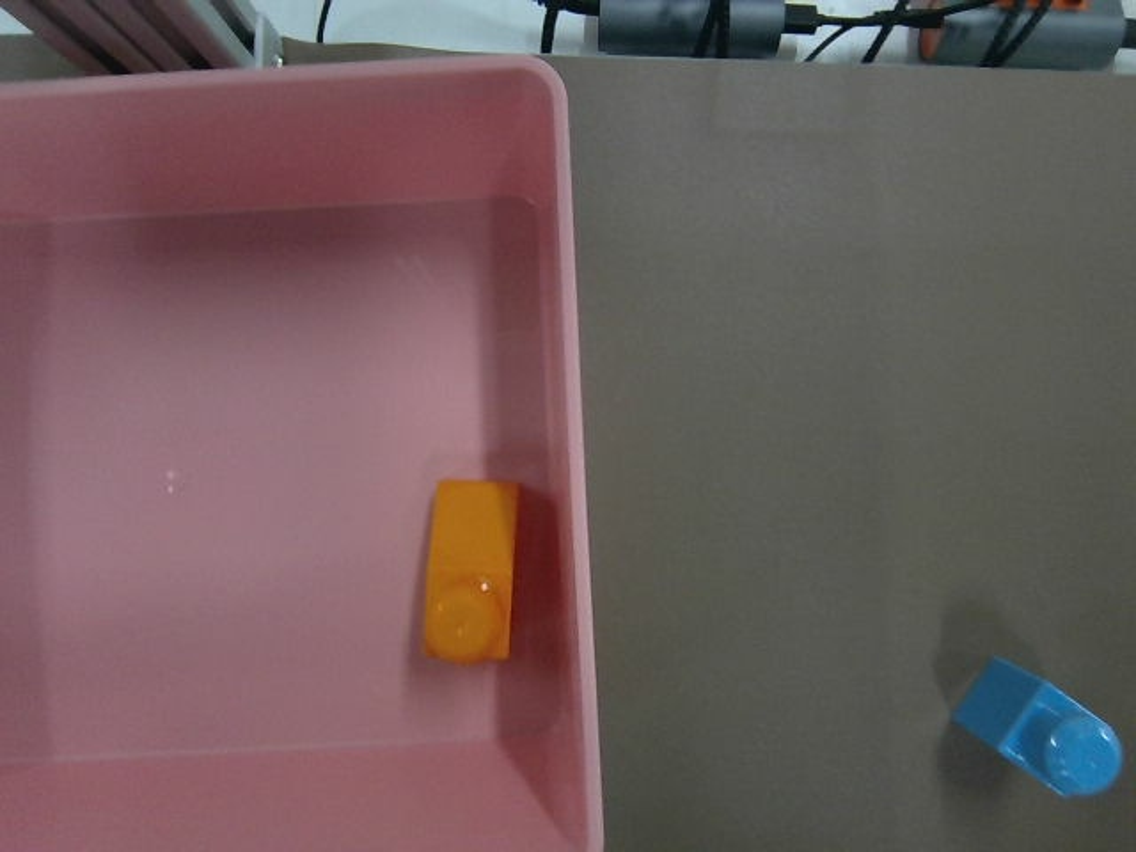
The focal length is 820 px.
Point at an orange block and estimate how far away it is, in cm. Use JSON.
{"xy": [474, 513], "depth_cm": 30.4}
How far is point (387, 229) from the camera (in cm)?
33.4
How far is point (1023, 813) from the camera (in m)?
0.33
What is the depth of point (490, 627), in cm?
27.3
